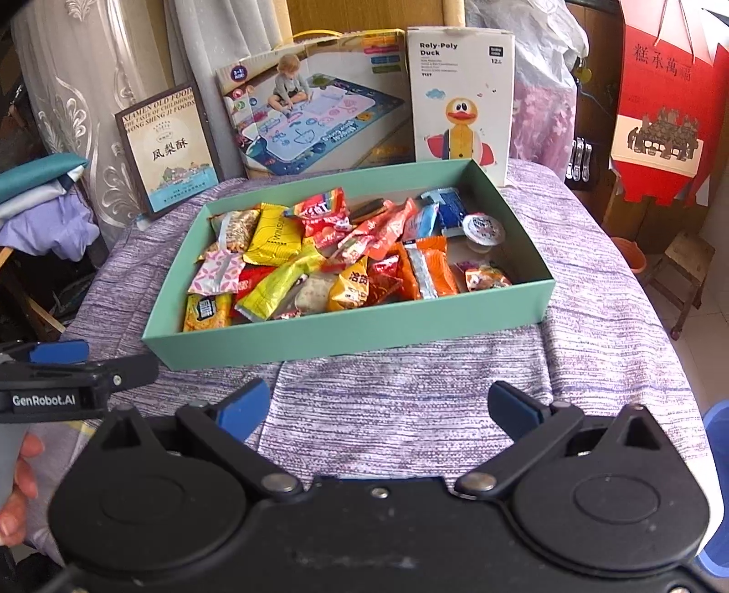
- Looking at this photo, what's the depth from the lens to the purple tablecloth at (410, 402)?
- Close to 10.4 in.
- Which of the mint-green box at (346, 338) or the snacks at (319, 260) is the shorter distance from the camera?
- Going with the mint-green box.
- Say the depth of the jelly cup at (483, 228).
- About 13.7 in from the camera.
